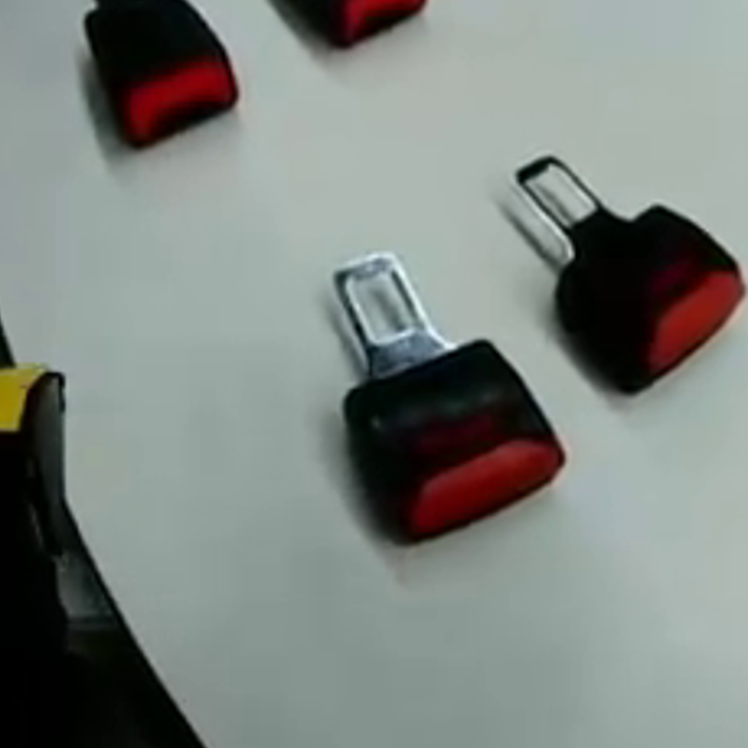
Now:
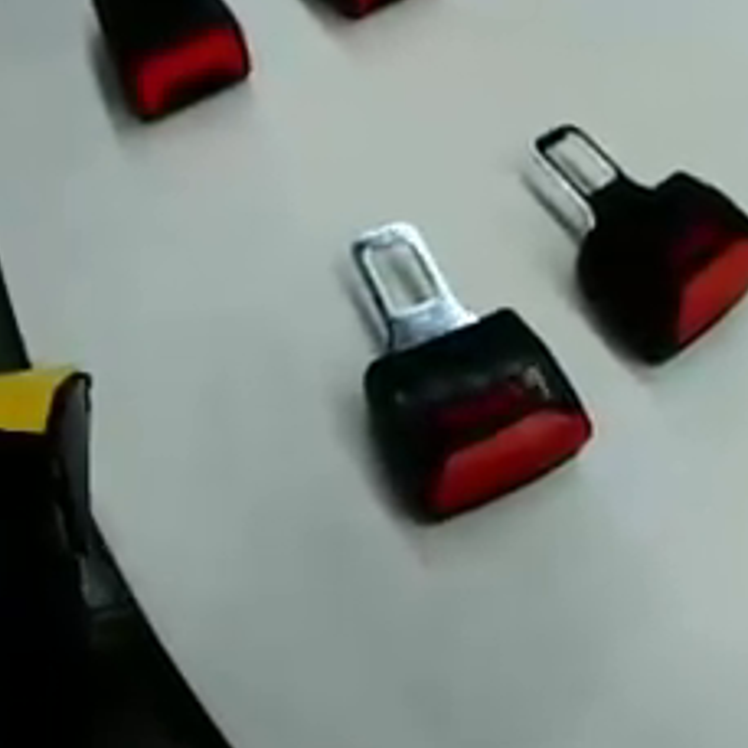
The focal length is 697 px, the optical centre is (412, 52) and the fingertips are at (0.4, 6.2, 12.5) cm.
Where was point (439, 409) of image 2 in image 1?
[415, 436]
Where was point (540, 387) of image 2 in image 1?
[514, 416]
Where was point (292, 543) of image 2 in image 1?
[274, 562]
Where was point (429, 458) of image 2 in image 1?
[406, 483]
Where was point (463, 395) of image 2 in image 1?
[439, 422]
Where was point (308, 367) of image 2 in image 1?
[291, 392]
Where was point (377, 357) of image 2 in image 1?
[356, 384]
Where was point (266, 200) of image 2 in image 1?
[252, 227]
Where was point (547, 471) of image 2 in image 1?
[522, 497]
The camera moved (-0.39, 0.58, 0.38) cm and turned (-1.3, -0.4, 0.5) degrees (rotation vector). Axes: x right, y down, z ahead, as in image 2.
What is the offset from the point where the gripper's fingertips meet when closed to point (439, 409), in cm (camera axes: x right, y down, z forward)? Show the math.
Same point in image 1: (415, 436)
Lens distortion: too large to triangulate
Depth by eye ≈ 16.2 cm
Right of the camera ≈ 0.7 cm
Down from the camera ≈ 9.2 cm
From the fingertips = (right, down, depth) − fingertips = (0.7, 9.2, 16.2) − (0.4, 6.2, 12.5) = (0.3, 3.0, 3.7) cm
If I closed now, would that point be between the fingertips? no
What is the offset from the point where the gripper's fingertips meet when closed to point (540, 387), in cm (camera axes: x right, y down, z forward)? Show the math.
Same point in image 1: (514, 416)
Lens distortion: large, but it has little effect on this depth
Corrected for the turn = (514, 416) rotated by (1.3, 0.4, -0.5) degrees = (521, 396)
Parallax in x = 521 − 540 = -19 px
Pixels from centre = 521 − 412 = 109 px
Depth = (focal length × move right − pixels from centre × move ahead) / parallax = (697 × (-0.39) − 109 × 0.38) / (-19) = (-271.83 − 41.42) / (-19) = -313.25 / (-19) = 16.5 cm
Right of the camera ≈ 3.3 cm
Down from the camera ≈ 8.7 cm
From the fingertips = (right, down, depth) − fingertips = (3.3, 8.7, 16.5) − (0.4, 6.2, 12.5) = (2.9, 2.5, 4.0) cm
If I closed now, would that point be between the fingertips? no
